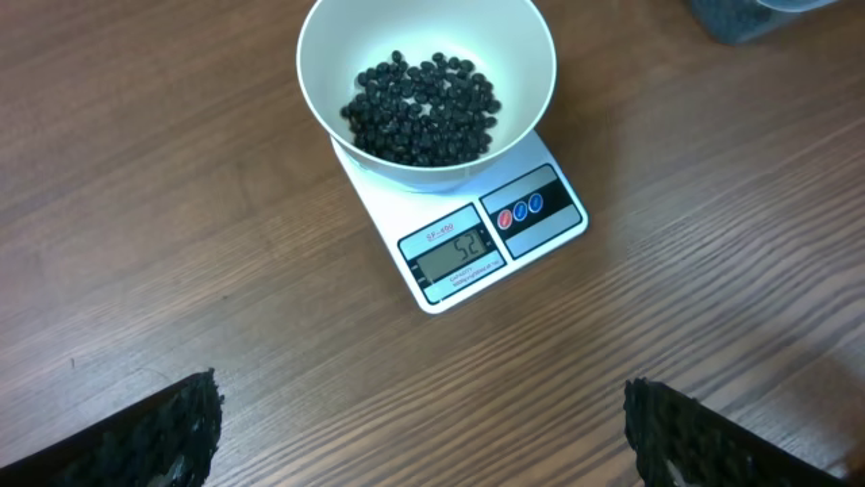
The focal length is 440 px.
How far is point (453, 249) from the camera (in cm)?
33.2
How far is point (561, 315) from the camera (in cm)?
34.2
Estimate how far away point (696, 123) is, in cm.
39.6
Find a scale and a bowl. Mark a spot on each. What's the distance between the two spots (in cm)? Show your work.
Scale: pixel (466, 234), depth ≈ 33.5 cm
Bowl: pixel (491, 33), depth ≈ 33.4 cm
Offset across the image ≈ 15.5 cm
Depth offset = 33.5 - 33.4 = 0.1 cm
Total distance = √(offset across the image² + depth offset²) = √(15.5² + 0.1²) = 15.5 cm
